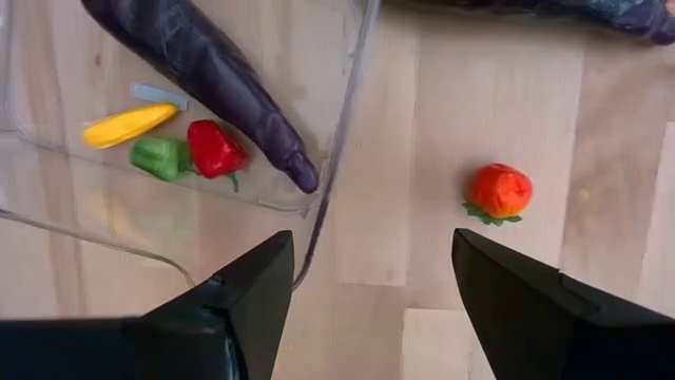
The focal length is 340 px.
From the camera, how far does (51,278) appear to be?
26.4 centimetres

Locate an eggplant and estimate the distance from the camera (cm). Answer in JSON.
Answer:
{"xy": [206, 69], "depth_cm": 18.4}

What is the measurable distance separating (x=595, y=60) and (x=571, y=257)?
0.389 feet

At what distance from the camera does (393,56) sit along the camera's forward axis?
0.684ft

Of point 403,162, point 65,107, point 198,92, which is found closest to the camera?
point 198,92

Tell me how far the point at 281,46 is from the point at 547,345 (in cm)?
20.7

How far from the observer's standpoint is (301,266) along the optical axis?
9.35 inches

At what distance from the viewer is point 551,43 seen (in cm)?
19.7

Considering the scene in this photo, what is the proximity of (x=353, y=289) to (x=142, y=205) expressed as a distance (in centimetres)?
16.1

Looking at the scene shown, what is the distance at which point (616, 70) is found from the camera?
0.195 metres

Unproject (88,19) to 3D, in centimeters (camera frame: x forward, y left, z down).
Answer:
(22.7, 16.6, -11.4)

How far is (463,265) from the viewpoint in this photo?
9.8cm

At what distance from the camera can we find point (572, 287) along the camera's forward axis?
0.223ft

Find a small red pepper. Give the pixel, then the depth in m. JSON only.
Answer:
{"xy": [215, 150], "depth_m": 0.208}

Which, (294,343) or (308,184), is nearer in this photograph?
(308,184)

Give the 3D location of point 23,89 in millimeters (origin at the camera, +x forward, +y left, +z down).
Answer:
(241, 222, -72)

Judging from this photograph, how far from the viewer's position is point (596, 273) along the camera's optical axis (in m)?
0.215

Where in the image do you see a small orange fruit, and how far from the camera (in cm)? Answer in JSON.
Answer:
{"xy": [499, 190], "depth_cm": 18.6}

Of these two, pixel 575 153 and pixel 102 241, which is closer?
pixel 575 153

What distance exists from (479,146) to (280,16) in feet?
0.483
